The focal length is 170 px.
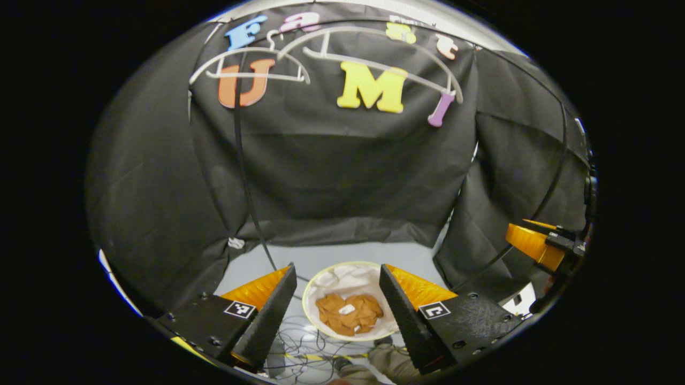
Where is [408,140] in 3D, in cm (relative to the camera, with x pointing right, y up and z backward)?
(32.1, 30.8, -75.5)

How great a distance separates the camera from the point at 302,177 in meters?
0.818

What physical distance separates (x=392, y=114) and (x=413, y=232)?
2.913ft

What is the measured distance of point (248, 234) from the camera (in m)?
1.004

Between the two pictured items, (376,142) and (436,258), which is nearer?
(376,142)

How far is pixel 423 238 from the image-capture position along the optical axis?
112.4 centimetres

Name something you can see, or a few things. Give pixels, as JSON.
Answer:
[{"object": "hamper", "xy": [310, 291]}]

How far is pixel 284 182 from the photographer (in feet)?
2.700

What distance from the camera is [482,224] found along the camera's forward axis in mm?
670

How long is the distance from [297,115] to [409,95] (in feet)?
1.743

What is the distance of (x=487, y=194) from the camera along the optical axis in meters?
0.684

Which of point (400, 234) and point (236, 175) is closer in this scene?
point (236, 175)

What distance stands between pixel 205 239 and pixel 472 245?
155.1 centimetres

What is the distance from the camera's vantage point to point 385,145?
757 millimetres

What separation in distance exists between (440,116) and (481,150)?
1.080 ft

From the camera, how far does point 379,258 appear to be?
1.047 meters

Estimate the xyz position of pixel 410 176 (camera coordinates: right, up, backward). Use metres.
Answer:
(0.374, 0.126, -0.887)

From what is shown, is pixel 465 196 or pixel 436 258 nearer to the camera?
pixel 465 196
